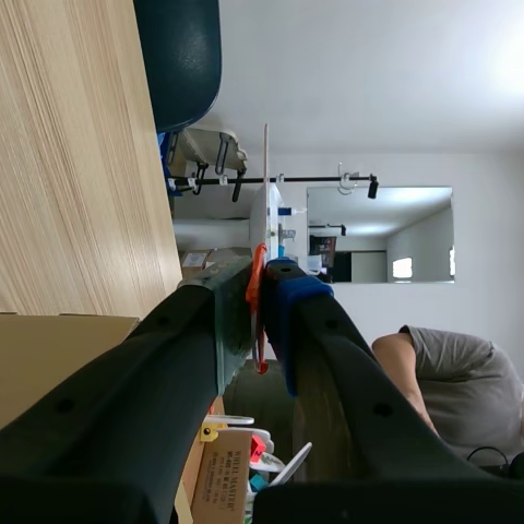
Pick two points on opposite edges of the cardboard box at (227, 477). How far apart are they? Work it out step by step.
Real size ≈ 7.8 cm
Opposite edges: (199, 475), (247, 480)
Size in pixels = √((247 - 199)² + (480 - 475)²) = 48 px
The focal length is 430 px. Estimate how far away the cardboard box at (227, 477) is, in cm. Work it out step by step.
Depth = focal length · real size / size in pixels = 430 · 7.8 / 48 = 69.9 cm
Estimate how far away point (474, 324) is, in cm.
260.5
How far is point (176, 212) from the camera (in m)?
2.481
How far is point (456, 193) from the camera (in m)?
2.611
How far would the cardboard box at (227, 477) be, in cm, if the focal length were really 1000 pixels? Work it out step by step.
Depth = focal length · real size / size in pixels = 1000 · 7.8 / 48 = 162.5 cm
